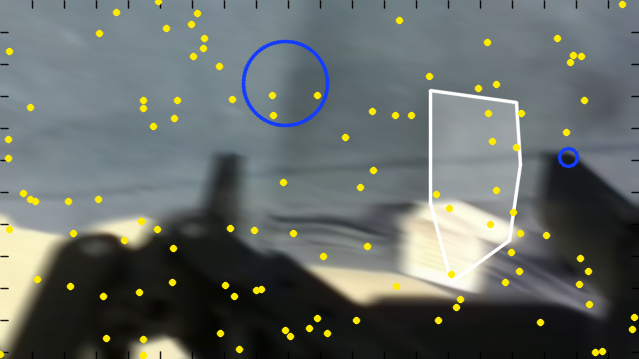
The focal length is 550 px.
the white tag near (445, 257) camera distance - 213 mm.
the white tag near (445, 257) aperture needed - 32 mm.
